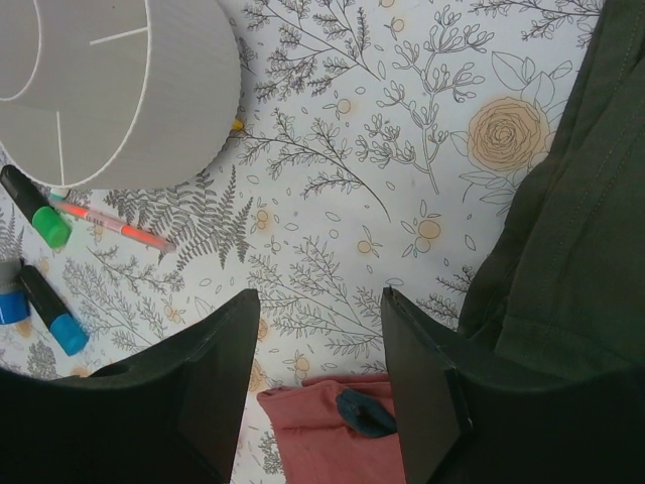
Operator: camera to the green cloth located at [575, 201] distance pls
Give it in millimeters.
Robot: approximately 175 mm
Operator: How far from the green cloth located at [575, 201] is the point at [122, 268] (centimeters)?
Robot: approximately 34.2 cm
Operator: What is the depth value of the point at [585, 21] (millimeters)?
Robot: approximately 193 mm
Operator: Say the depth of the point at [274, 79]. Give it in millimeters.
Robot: approximately 267 mm
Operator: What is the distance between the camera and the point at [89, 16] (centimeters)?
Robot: approximately 20.1 cm
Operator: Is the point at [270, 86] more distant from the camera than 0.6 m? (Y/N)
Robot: N
